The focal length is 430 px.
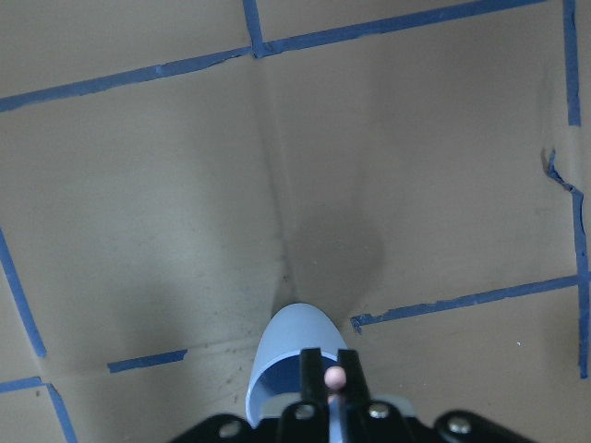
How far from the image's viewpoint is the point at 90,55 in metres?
0.325

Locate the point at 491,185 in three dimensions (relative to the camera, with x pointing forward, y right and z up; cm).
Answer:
(35.4, 15.8, 2.7)

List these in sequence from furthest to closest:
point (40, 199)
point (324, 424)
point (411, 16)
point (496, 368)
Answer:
point (496, 368) → point (40, 199) → point (411, 16) → point (324, 424)

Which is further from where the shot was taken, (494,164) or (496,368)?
(496,368)

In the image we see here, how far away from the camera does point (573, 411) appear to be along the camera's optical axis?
404mm

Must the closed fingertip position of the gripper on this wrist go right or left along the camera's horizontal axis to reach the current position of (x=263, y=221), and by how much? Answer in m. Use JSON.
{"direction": "left", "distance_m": 0.042}

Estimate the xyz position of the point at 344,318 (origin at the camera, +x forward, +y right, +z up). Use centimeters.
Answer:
(37.7, 3.9, -8.9)

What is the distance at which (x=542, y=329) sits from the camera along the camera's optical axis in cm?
38.4

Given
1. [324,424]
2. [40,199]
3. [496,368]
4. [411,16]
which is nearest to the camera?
[324,424]

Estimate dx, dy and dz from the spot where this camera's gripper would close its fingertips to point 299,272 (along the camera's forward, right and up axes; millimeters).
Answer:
(208, -12, 13)

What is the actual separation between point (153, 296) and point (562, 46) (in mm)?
391

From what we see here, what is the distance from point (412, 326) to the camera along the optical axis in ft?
1.248

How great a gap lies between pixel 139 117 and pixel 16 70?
3.89 inches

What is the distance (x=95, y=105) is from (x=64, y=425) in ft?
0.969

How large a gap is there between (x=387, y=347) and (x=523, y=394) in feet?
0.459

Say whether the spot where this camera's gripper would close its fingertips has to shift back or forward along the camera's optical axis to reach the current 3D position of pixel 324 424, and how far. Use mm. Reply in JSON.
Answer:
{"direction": "back", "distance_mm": 51}

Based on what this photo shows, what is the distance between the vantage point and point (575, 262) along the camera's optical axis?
0.370 meters

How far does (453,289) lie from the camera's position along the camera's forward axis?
0.374 metres

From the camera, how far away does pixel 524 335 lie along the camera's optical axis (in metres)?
0.385

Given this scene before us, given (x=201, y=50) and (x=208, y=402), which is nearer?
(x=201, y=50)

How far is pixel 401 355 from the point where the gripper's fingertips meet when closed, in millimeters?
249

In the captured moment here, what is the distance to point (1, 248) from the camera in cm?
35.7

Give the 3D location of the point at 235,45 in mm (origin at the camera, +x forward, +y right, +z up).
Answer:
(326, -50, 132)

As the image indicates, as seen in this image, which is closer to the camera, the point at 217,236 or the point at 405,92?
the point at 405,92

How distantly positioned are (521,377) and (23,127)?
1.578 ft

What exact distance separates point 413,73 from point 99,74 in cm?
24.3

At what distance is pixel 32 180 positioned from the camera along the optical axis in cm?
34.5
